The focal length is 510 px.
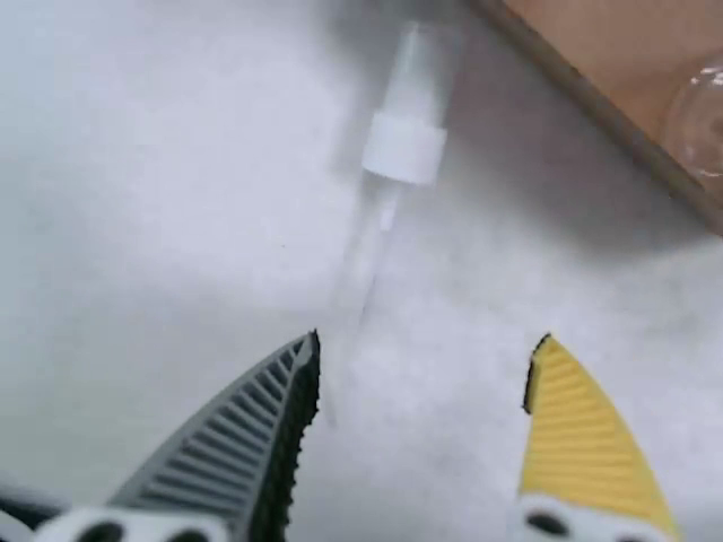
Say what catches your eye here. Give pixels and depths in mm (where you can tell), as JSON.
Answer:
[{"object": "clear bottle", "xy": [703, 119]}, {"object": "cardboard box", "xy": [576, 79], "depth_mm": 132}, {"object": "white counter", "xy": [148, 203], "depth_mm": 157}]

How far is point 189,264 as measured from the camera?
0.164 m

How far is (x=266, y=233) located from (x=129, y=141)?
47mm

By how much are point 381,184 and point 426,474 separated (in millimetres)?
111

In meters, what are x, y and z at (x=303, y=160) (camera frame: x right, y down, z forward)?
(-0.014, -0.031, 0.148)

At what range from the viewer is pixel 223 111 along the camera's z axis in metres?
0.144

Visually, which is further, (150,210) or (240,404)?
(150,210)

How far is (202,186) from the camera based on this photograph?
153 millimetres

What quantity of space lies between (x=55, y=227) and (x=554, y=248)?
153mm

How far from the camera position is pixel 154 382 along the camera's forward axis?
184 millimetres

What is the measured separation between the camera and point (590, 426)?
0.314 ft

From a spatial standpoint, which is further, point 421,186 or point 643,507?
point 421,186

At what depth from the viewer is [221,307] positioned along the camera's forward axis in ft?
0.556

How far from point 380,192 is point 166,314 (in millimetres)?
83

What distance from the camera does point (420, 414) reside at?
0.592 ft

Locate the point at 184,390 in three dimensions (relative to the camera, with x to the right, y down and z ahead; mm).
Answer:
(-60, 44, 184)

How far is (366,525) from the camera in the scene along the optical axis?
0.204 metres
